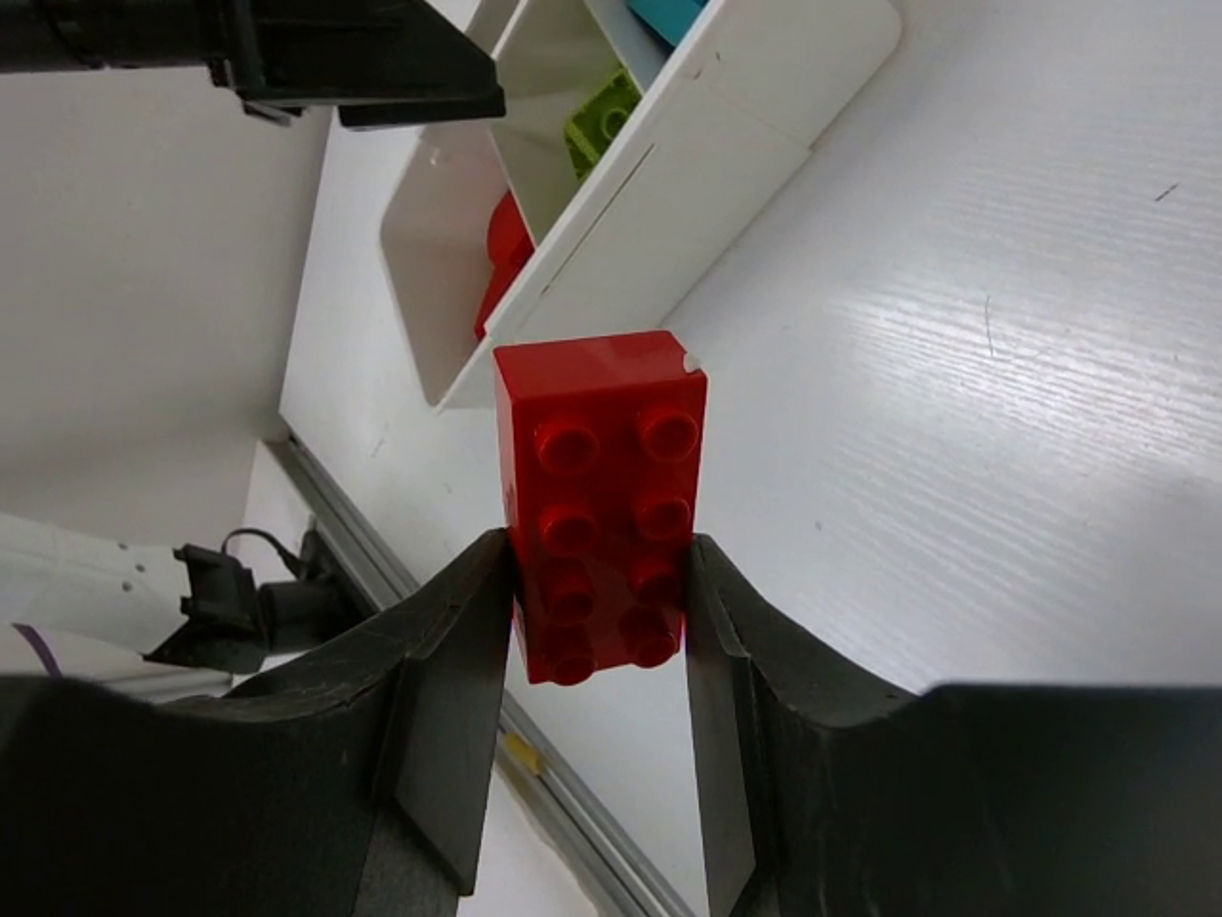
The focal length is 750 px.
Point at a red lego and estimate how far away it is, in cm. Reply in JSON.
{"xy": [600, 415], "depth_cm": 11.6}
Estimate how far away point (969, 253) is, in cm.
26.6
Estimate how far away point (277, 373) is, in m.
0.832
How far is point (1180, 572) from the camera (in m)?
0.215
